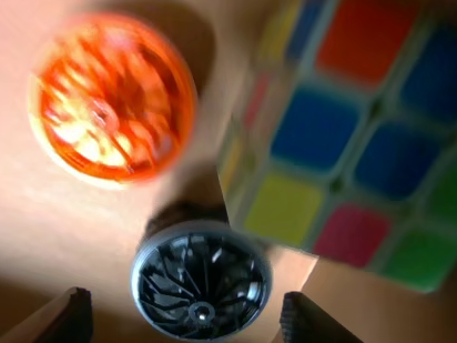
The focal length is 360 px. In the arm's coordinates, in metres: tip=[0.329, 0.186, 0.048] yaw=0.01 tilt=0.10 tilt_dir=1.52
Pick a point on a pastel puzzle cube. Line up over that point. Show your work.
Pastel puzzle cube: at (383, 141)
Going straight down, the gripper lands at: (183, 250)
Error right in the picture ≈ 0.042 m
Error up in the picture ≈ 0.048 m
Picture right, in the arm's axes = (cos(yaw), sin(yaw)) = (cos(0.01), sin(0.01)) = (1.000, 0.010)
Picture up, in the arm's axes = (-sin(yaw), cos(yaw)) = (-0.010, 1.000)
Move = error right * picture right + error up * picture up = 0.042 * (1.000, 0.010) + 0.048 * (-0.010, 1.000) = (0.042, 0.048) m
Target = tip + move = (0.329, 0.186) + (0.042, 0.048) = (0.371, 0.234) m
Distance to move = sqrt(0.042^2 + 0.048^2) = 0.064 m
Lined up before moving (within 0.02 m)? 0.064 >= 0.02, so no
